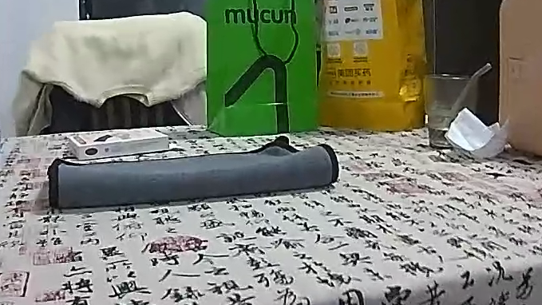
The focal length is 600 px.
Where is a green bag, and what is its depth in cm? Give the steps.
Location: (261, 56)
Edge pixels: (208, 55), (317, 53)
Span in pixels = sqrt((317 - 208)**2 + (55 - 53)**2) = 109 px
True span ~ 18.7 cm
Distance from the camera = focal length * true span / span in pixels = 600 * 18.7 / 109 = 102.9 cm
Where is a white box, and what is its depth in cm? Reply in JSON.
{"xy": [120, 144], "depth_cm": 83.5}
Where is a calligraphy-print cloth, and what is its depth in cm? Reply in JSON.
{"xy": [207, 298], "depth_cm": 35.7}
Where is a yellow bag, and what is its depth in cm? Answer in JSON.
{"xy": [371, 42], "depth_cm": 97.6}
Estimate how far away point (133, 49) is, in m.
1.77
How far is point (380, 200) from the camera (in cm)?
56.5
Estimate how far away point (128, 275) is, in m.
0.40
